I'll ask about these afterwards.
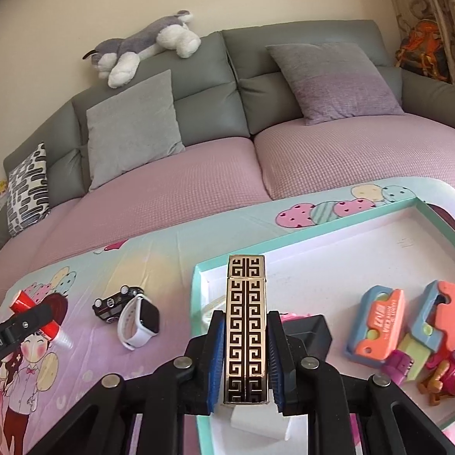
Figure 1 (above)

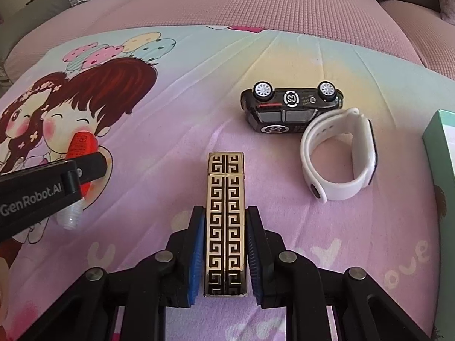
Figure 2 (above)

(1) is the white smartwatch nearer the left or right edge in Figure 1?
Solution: left
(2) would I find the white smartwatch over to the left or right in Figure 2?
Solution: right
